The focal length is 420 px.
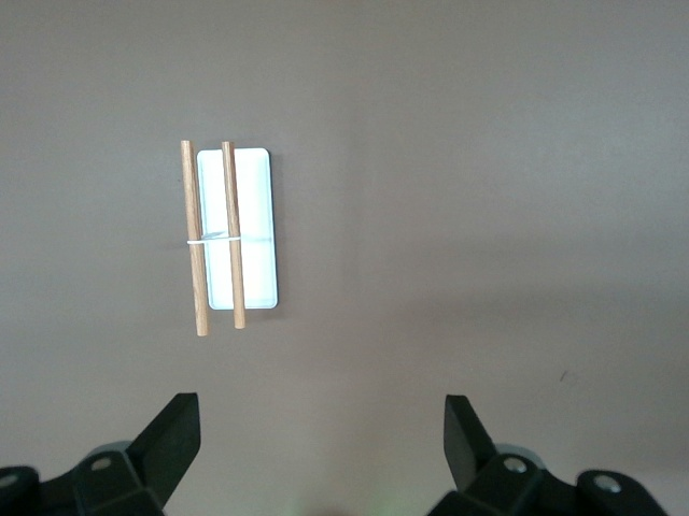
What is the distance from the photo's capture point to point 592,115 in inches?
23.62

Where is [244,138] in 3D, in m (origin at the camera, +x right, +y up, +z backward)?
(-0.153, 0.185, -0.617)

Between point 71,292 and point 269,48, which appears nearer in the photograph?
point 269,48

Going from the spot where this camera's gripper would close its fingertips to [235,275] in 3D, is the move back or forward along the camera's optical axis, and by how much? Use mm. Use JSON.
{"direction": "forward", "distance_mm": 420}

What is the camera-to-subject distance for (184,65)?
0.605 m

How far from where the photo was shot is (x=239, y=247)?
1.904 ft

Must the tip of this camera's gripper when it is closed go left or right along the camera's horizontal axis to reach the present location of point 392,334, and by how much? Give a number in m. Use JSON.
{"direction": "right", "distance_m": 0.080}

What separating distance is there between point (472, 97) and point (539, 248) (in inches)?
9.71

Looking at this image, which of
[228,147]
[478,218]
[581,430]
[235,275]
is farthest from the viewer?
[581,430]

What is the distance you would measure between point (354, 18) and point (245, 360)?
538 millimetres

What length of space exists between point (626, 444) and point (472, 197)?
47.5 cm

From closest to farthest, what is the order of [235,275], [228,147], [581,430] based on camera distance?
[228,147]
[235,275]
[581,430]

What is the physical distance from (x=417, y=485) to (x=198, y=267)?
49.9 centimetres

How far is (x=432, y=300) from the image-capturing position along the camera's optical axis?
0.644 meters

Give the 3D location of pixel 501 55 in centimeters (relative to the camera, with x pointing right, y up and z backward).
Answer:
(21.9, 29.7, -59.2)

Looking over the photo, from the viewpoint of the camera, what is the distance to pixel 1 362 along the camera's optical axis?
676 millimetres

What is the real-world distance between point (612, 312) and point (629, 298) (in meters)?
0.033

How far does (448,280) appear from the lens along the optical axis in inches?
25.14

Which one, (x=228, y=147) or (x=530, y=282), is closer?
(x=228, y=147)

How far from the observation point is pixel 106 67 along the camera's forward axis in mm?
608

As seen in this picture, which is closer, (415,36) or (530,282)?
(415,36)

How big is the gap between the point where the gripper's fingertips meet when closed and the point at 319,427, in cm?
55.5

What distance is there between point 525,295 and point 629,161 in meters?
0.245

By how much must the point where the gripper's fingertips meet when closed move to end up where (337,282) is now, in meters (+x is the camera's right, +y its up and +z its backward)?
(-0.006, 0.032, -0.479)

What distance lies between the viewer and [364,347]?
65.7 cm

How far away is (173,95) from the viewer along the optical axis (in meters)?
0.611

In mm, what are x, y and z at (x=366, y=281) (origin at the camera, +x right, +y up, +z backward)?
(29, -28, -642)
